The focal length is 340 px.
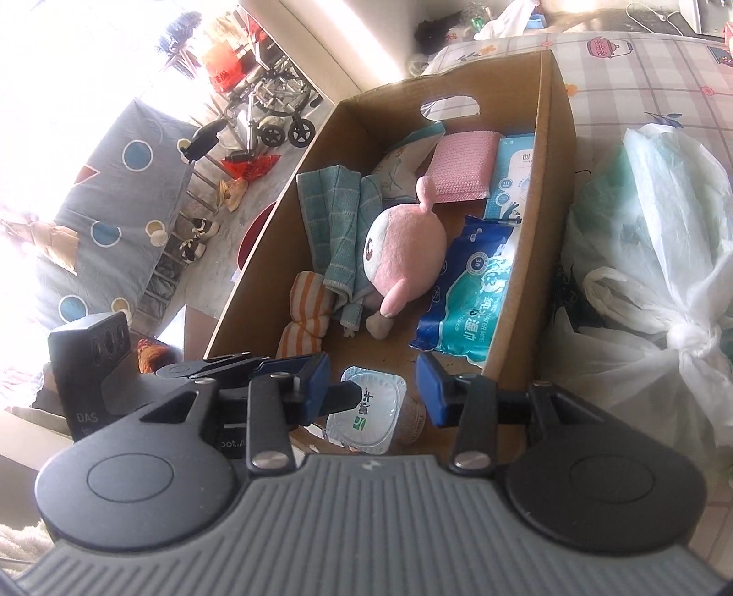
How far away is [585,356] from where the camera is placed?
166 mm

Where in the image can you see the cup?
(367, 408)

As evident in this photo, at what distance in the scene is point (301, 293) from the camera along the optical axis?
0.380m

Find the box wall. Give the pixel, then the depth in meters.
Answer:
(555, 184), 0.218 meters

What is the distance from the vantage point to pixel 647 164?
161mm

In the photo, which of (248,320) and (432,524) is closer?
(432,524)

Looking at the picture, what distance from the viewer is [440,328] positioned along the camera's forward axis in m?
0.273

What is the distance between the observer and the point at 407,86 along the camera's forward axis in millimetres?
372

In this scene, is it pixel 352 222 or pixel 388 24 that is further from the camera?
pixel 388 24

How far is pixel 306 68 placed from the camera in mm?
1360

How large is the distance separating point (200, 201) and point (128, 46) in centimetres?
129.7

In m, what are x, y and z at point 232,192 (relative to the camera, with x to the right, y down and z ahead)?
(-0.837, -0.509, 1.932)

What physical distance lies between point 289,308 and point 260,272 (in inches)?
2.31

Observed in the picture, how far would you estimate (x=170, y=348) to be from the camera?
0.819m

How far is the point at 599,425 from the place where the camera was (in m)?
0.057

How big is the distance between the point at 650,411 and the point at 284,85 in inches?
78.84

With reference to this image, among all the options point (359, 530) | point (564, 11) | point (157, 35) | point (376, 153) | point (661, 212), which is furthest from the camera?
point (157, 35)

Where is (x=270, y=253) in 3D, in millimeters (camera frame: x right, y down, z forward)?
(-115, -26, 384)

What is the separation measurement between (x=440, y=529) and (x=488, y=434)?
0.029 m
